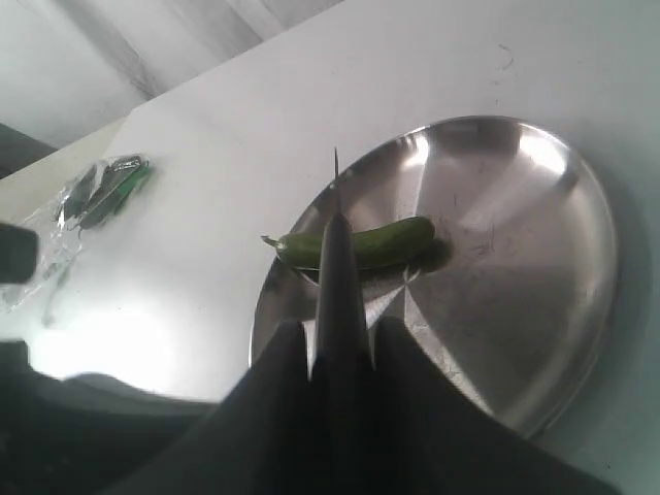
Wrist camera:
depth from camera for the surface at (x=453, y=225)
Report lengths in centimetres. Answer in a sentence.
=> The z-distance from the camera to the surface at (x=453, y=225) is 34.8 centimeters.
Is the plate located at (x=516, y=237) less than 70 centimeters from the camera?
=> Yes.
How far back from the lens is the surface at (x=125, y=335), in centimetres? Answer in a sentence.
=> The camera depth at the surface at (x=125, y=335) is 56.5 centimeters.
